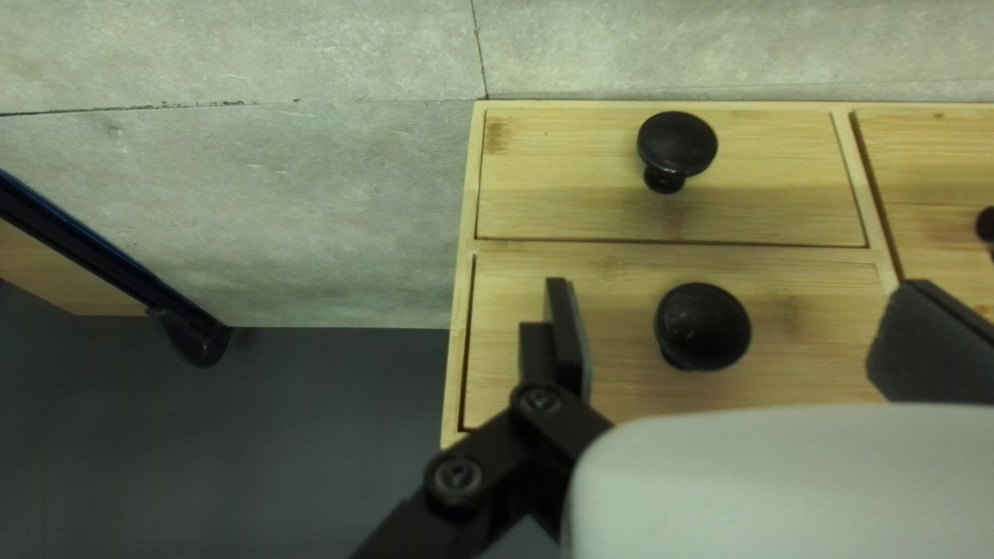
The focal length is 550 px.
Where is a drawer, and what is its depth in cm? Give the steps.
Location: (564, 193)
Edges: (479, 168), (848, 176)
Apparent size = √((848 − 479)² + (176 − 168)²) = 369 px
Physical size ≈ 15.4 cm
Distance from the camera = focal length × physical size ÷ apparent size = 550 × 15.4 ÷ 369 = 23.0 cm
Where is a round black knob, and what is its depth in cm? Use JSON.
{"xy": [678, 140], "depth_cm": 21.2}
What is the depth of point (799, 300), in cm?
20.4
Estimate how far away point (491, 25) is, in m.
0.227
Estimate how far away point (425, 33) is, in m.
0.232
